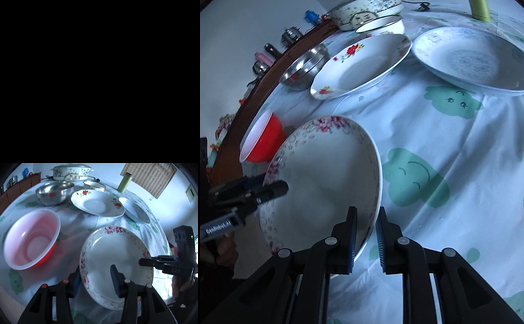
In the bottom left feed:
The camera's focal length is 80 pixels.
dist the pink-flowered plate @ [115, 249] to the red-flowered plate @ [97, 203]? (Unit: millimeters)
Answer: 177 mm
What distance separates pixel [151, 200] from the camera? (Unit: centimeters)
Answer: 133.7 cm
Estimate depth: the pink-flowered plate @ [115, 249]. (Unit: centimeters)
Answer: 16.5 cm
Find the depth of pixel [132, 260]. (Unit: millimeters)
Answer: 168 mm
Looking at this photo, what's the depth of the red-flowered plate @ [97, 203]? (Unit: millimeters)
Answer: 235 mm
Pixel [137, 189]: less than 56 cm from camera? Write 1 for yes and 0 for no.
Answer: 0
